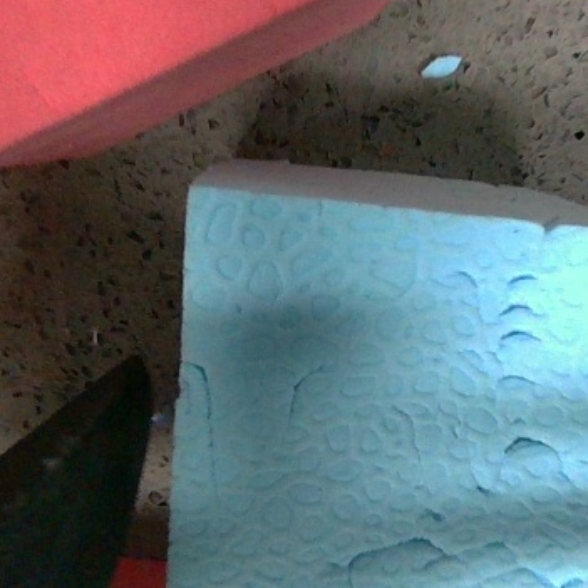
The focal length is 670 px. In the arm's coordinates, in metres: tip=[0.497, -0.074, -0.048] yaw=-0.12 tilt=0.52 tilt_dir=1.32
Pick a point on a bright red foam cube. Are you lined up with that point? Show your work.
Bright red foam cube: at (42, 2)
Where the gripper would land: (416, 383)
Offset right in the image ≈ -0.045 m
Offset up in the image ≈ 0.044 m
Image right, in the arm's axes = (cos(yaw), sin(yaw)) = (cos(-0.12), sin(-0.12)) = (0.993, -0.120)
Image up, in the arm's axes = (-sin(yaw), cos(yaw)) = (0.120, 0.993)
Move = offset right · image right + offset up · image up = -0.045 · (0.993, -0.120) + 0.044 · (0.120, 0.993) = (-0.039, 0.049) m
Target = tip + move = (0.497, -0.074) + (-0.039, 0.049) = (0.458, -0.025) m
Length of the move = √((-0.039)² + 0.049²) = 0.063 m
Lined up (within 0.02 m)? 0.063 ≥ 0.02, so no
